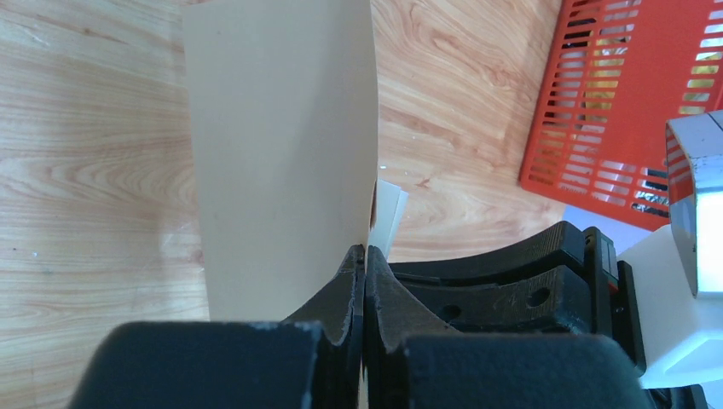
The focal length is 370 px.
Query: Distance of pixel (400, 240) from the lens, in cm? Just the number.
Result: 44.0
Query: Which one is closer to the lens, pixel (292, 175) or pixel (78, 136), in this image?
Result: pixel (292, 175)
Query: Is the gap between the camera and pixel (470, 249) smaller than 100 cm? Answer yes or no.
Result: Yes
Query: What distance separates pixel (102, 336) from the camera, in cm? Just the number.
Result: 24.7
